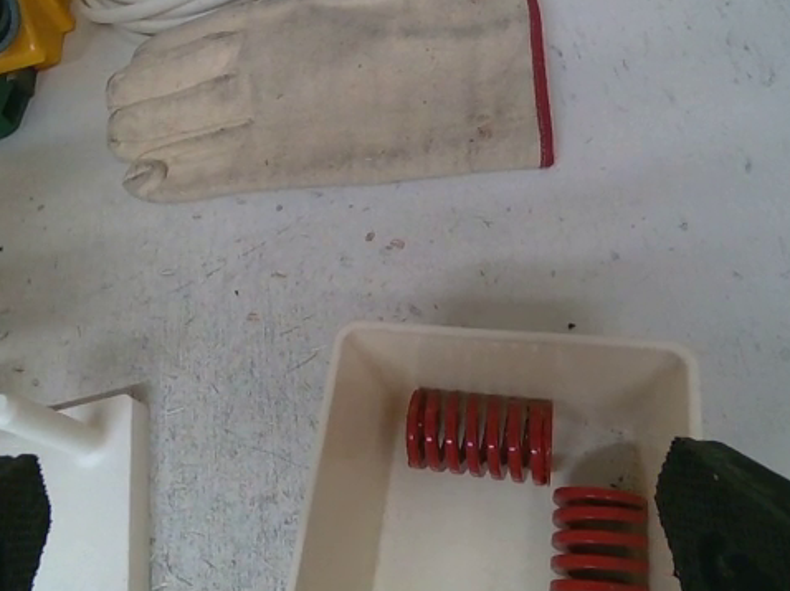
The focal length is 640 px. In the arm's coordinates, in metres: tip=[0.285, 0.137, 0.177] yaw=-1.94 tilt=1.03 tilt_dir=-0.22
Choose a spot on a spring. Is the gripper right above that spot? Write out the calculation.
Spring: pixel (509, 443)
Spot straight below the gripper: (462, 576)
Error right in the picture ≈ 0.023 m
Error up in the picture ≈ 0.039 m
Picture right, in the arm's axes = (cos(yaw), sin(yaw)) = (cos(-1.94), sin(-1.94)) = (-0.361, -0.933)
Picture up, in the arm's axes = (-sin(yaw), cos(yaw)) = (0.933, -0.361)
Move = error right × picture right + error up × picture up = 0.023 × (-0.361, -0.933) + 0.039 × (0.933, -0.361) = (0.028, -0.036) m
Target = tip + move = (0.285, 0.137) + (0.028, -0.036) = (0.313, 0.101) m
Distance to move = √(0.028² + (-0.036)²) = 0.046 m
Lined up (within 0.02 m)? 0.046 ≥ 0.02, so no
